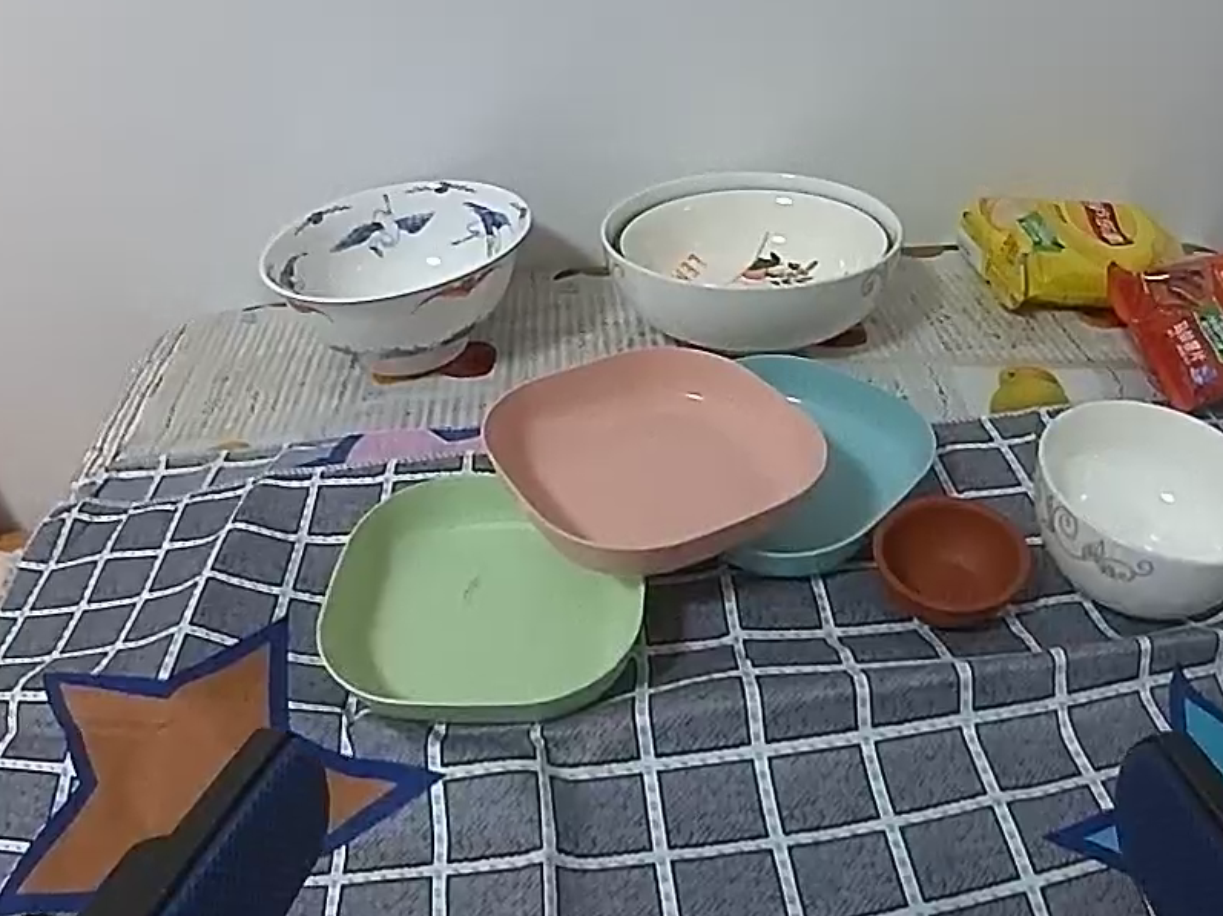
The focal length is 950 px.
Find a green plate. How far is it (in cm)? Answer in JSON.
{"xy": [482, 602], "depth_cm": 42.5}
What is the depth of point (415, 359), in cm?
57.1
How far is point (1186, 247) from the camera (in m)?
0.77
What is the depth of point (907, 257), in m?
0.71
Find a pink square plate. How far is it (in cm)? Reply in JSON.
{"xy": [659, 462], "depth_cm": 45.6}
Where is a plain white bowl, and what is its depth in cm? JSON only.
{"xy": [1157, 507], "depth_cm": 44.2}
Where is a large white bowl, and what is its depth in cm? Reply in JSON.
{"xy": [754, 257], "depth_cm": 67.5}
